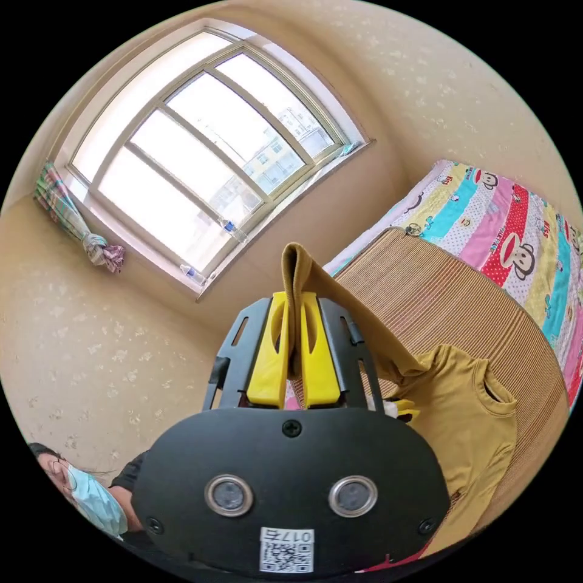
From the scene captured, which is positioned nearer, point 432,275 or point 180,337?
point 432,275

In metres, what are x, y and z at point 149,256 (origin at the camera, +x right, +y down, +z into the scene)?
(-1.181, -0.346, 1.127)

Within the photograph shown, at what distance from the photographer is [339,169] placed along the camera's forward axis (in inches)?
41.58

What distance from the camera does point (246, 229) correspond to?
136.1 centimetres

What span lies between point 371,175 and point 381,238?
771 mm

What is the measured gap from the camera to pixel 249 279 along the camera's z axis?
4.764 ft

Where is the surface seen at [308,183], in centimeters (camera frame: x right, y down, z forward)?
(15.5, -88.6, 114.3)

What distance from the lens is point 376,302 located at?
2.230 feet

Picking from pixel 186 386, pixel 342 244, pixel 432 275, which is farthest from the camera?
pixel 342 244

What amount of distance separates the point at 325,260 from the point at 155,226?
1.590m

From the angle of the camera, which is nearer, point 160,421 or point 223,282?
point 160,421

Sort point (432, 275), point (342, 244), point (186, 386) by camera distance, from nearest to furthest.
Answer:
point (432, 275) → point (186, 386) → point (342, 244)

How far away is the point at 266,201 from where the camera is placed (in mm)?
1308

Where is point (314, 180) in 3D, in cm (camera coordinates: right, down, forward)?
(19.6, -88.1, 109.4)

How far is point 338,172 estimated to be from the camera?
3.508 ft

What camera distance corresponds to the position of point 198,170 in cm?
104.4

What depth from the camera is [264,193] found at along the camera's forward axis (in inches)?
50.15

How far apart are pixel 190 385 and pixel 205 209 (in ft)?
4.741

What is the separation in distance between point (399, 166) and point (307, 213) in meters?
1.023

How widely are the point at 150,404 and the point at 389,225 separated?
5.924ft

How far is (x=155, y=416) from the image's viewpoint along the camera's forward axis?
69.9cm

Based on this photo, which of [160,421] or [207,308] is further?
[207,308]

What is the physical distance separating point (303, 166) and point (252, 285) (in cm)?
114.6
